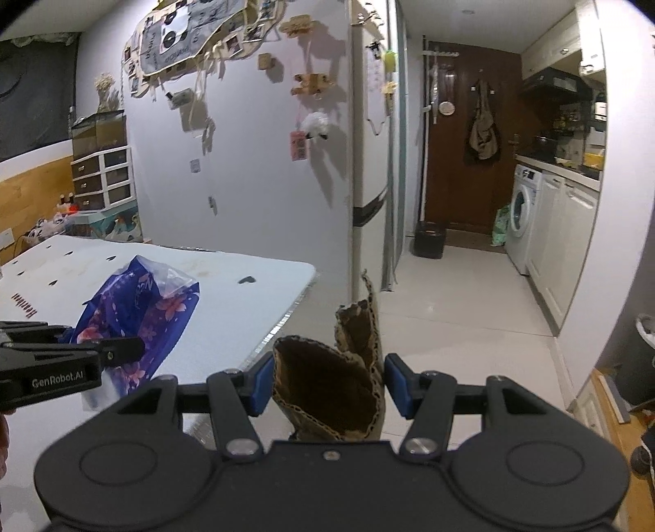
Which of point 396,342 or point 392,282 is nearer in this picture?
point 396,342

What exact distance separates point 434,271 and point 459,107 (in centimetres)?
161.1

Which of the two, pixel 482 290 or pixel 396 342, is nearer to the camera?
pixel 396 342

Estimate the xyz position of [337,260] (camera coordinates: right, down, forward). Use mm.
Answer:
(8, -84, 1104)

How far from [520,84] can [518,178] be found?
3.298ft

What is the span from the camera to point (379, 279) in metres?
1.716

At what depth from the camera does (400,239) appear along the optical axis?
215.1 cm

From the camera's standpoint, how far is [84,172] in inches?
40.72

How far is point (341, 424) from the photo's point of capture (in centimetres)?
13.4

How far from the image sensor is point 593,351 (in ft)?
2.889

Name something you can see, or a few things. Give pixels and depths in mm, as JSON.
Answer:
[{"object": "white washing machine", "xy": [522, 213], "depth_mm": 1996}, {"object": "dark wooden door", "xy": [462, 163], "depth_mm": 2541}, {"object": "black bin", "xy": [429, 240], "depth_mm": 2309}, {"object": "pale tiled floor", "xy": [450, 310], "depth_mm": 1704}]

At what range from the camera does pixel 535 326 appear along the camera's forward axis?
59.39 inches

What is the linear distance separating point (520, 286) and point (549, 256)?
42.5 cm

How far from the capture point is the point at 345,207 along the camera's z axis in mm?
1001

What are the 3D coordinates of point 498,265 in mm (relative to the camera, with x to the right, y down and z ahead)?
(1332, -152, 2243)

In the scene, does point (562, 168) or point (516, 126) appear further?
point (516, 126)

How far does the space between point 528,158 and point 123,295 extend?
104.11 inches

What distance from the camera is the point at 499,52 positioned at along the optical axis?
1.922 meters
